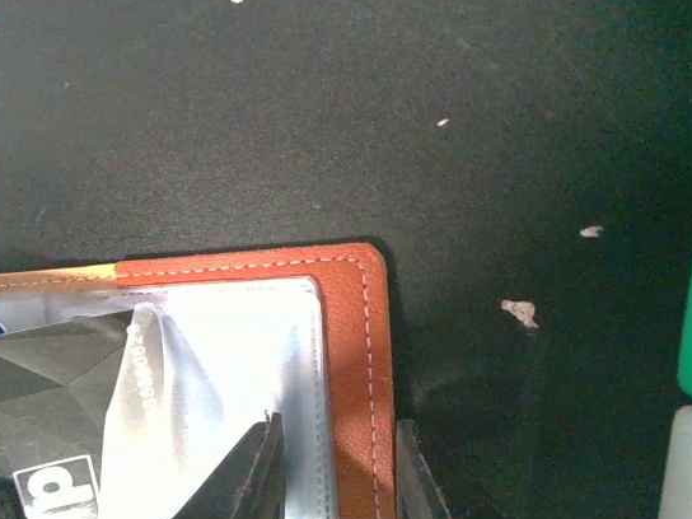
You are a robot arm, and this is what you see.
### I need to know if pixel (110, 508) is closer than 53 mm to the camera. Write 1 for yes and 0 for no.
0

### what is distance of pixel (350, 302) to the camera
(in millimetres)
The distance from the camera to pixel (350, 302) is 94 mm.

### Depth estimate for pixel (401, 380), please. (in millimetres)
Seen from the camera, pixel (401, 380) lies at a depth of 95 mm.

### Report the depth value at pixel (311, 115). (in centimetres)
Pixel (311, 115) is at a depth of 9.5 cm.

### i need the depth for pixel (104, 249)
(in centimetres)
Seen from the camera, pixel (104, 249) lies at a depth of 10.7 cm.

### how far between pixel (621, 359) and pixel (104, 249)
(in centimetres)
Pixel (621, 359) and pixel (104, 249) sit about 10.4 cm from each other.

